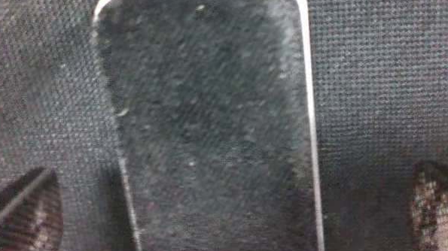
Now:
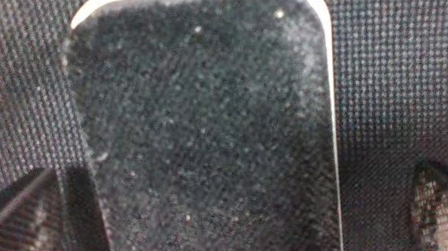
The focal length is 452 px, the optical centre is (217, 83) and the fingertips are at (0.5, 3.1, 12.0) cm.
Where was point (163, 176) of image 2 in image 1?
[171, 128]
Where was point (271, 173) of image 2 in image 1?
[259, 125]
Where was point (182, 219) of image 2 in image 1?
[186, 165]
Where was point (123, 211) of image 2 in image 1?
[138, 159]
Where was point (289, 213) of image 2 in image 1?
[273, 159]
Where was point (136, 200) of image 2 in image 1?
[149, 149]
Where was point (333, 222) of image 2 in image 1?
[309, 166]
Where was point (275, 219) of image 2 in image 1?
[262, 163]
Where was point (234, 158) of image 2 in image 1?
[229, 113]
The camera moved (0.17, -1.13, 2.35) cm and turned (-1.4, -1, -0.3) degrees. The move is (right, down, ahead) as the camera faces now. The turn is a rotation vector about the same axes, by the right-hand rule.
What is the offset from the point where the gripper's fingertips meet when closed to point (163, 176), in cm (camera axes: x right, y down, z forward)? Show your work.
Match in image 1: (171, 128)
Lens distortion: small
Without the rotation = (171, 128) rotated by (1.4, 1, 0.3) degrees = (179, 117)
Shift in y = 117 - 176 = -59 px
Pixels from centre = 117 - 83 = 34 px
Depth = (focal length * move down - pixels from centre * move ahead) / shift = (452 * (-1.13) - 34 * 2.35) / (-59) = (-510.76 - 79.9) / (-59) = -590.66 / (-59) = 10.0 cm
Right of the camera = (x - centre x) * depth / focal length = (163 - 217) * 10.0 / 452 = -1.2 cm
Down from the camera = (y - centre y) * depth / focal length = (176 - 83) * 10.0 / 452 = 2.1 cm
From the fingertips = (right, down, depth) - fingertips = (-1.2, 2.1, 10.0) - (0.5, 3.1, 12.0) = (-1.7, -1.0, -2.0) cm
If I closed now, would that point be between the fingertips? maybe
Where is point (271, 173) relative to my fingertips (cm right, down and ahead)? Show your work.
Match in image 1: (259, 125)
Lens distortion: small
Without the rotation = (259, 125) rotated by (1.4, 1, 0.3) degrees = (267, 114)
Shift in y = 114 - 173 = -59 px
Pixels from centre = 114 - 83 = 31 px
Depth = (focal length * move down - pixels from centre * move ahead) / shift = (452 * (-1.13) - 31 * 2.35) / (-59) = (-510.76 - 72.85) / (-59) = -583.61 / (-59) = 9.9 cm
Right of the camera = (x - centre x) * depth / focal length = (271 - 217) * 9.9 / 452 = 1.2 cm
Down from the camera = (y - centre y) * depth / focal length = (173 - 83) * 9.9 / 452 = 2.0 cm
From the fingertips = (right, down, depth) - fingertips = (1.2, 2.0, 9.9) - (0.5, 3.1, 12.0) = (0.7, -1.1, -2.1) cm
If I closed now, would that point be between the fingertips? no
